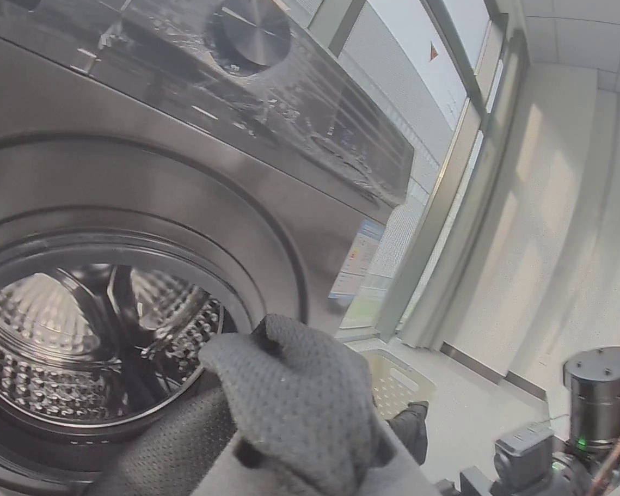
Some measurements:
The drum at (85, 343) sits 0.45 m from the camera.
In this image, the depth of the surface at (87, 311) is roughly 0.43 m.
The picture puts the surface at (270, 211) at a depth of 0.25 m.
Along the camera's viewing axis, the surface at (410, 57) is 1.21 m out.
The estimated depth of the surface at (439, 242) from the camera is 1.97 m.
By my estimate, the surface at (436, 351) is 2.22 m from the camera.
